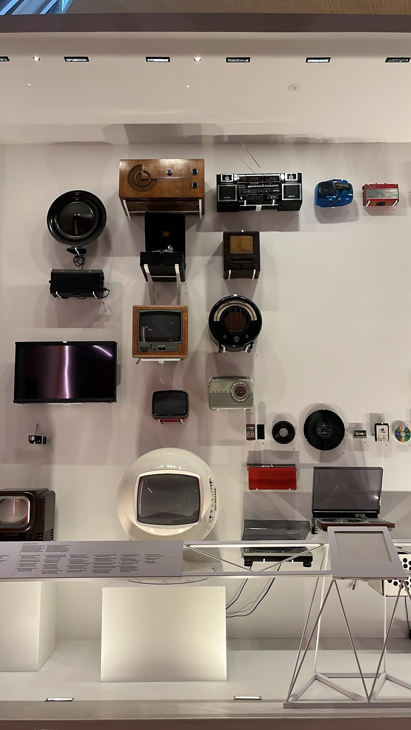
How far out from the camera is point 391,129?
11.7 feet

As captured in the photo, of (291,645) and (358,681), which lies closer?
(358,681)

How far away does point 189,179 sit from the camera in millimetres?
3434

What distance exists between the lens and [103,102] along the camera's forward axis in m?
3.14

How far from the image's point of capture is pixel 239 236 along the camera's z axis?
356cm

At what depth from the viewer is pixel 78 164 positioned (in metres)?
3.88

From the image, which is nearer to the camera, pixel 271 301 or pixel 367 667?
pixel 367 667

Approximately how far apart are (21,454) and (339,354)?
8.40ft

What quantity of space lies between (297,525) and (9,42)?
3494mm

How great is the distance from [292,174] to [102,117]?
1.45m

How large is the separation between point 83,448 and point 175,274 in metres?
1.49

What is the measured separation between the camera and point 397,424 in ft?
11.8

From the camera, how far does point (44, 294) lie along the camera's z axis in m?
3.76

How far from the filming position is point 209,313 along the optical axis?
3.67m

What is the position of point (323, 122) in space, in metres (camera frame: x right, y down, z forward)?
(0.85, -1.75, 3.43)

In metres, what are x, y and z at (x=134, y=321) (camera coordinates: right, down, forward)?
(-0.50, -0.31, 3.35)

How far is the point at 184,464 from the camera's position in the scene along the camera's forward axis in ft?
9.77

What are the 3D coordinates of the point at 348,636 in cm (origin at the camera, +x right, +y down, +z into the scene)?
(104, 197, 343)

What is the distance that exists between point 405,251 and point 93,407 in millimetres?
2767

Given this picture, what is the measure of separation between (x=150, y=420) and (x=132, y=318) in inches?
30.9

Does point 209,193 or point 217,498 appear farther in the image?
point 209,193
